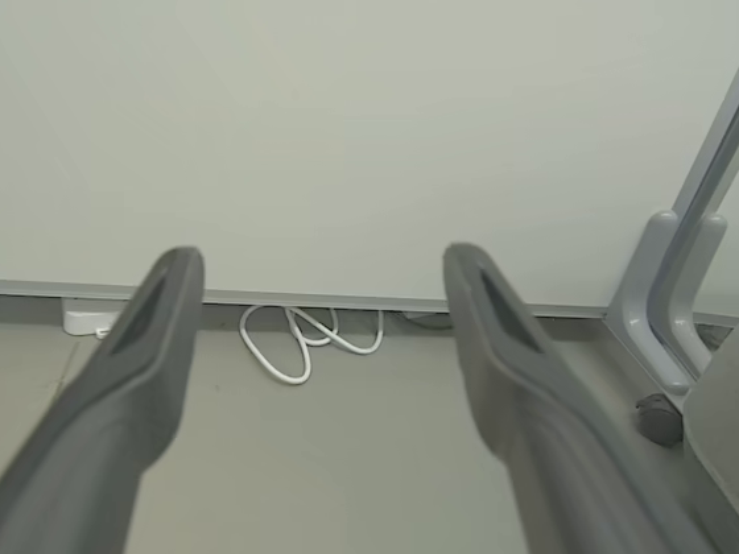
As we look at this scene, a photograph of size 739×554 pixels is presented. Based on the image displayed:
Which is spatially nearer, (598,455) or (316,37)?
(598,455)

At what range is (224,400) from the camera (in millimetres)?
768

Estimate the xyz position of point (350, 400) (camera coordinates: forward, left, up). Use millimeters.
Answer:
(809, 24, -151)

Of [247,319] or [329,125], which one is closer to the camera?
[329,125]

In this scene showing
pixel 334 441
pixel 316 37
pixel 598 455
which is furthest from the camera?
pixel 334 441

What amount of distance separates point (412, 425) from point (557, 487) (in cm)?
74.4

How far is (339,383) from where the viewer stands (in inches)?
32.63

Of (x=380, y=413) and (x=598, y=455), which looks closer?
(x=598, y=455)

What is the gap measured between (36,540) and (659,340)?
3.298 ft

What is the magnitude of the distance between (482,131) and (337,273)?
252 mm

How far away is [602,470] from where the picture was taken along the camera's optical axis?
0.214 feet

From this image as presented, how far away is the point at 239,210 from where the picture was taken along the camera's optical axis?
744mm

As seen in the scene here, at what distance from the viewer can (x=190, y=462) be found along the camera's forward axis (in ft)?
2.256

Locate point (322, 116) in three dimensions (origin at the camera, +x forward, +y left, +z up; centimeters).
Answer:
(69.4, 5.1, 17.7)

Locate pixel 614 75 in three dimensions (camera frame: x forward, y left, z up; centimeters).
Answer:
(73.0, -28.1, 23.2)

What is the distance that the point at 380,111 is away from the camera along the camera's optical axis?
70.3 cm

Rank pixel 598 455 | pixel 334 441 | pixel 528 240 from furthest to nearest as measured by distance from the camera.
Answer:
pixel 528 240
pixel 334 441
pixel 598 455

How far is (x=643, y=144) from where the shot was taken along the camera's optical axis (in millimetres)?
795

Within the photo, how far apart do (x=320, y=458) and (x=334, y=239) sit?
0.254m

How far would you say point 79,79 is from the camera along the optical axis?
0.622 metres

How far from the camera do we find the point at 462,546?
0.673m

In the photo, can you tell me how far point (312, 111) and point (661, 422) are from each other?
584mm

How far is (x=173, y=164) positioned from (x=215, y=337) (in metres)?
0.258
